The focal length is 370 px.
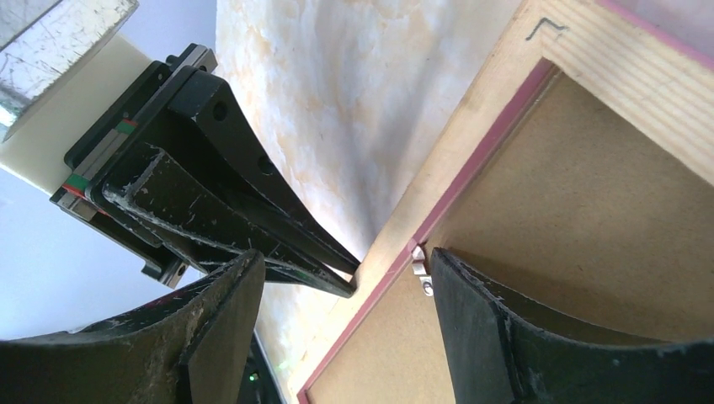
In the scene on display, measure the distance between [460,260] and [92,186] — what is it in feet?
0.398

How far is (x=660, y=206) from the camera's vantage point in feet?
0.284

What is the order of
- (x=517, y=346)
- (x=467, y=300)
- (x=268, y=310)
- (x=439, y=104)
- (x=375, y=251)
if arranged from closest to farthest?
(x=517, y=346), (x=467, y=300), (x=439, y=104), (x=375, y=251), (x=268, y=310)

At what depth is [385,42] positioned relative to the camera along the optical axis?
0.171 meters

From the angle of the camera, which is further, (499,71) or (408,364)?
(408,364)

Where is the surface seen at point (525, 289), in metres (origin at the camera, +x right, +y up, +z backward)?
(0.055, -0.028, -0.119)

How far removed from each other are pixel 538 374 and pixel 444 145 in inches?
3.17

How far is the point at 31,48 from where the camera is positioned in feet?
0.236

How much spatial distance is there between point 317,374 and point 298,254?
14.7cm

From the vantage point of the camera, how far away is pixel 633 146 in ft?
0.293

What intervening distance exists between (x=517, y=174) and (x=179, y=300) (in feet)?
0.342

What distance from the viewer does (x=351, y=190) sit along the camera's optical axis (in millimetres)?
217

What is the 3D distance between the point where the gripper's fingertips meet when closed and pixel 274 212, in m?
0.042

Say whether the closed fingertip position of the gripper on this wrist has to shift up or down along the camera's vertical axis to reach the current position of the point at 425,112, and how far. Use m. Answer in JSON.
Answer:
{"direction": "up", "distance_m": 0.060}

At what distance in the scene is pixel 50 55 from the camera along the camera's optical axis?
0.074 m

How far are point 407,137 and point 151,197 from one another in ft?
0.352

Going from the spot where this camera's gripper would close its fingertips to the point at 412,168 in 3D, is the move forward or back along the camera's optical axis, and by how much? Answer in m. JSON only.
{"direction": "forward", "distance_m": 0.021}

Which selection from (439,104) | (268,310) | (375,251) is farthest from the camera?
(268,310)

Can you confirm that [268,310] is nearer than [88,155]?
No

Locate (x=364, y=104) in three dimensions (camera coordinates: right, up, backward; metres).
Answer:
(0.004, 0.053, -0.192)

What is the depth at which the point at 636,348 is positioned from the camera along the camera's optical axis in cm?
4.2

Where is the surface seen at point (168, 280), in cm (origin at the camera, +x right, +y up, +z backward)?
(-9.6, -3.9, -18.5)

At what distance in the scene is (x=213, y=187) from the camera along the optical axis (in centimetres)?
16.2

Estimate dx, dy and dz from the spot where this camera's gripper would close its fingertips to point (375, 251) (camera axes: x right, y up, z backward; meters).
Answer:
(0.013, -0.001, -0.022)

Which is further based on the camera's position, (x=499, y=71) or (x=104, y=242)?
(x=104, y=242)

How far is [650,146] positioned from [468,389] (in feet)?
0.258

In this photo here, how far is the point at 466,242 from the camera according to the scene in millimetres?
137
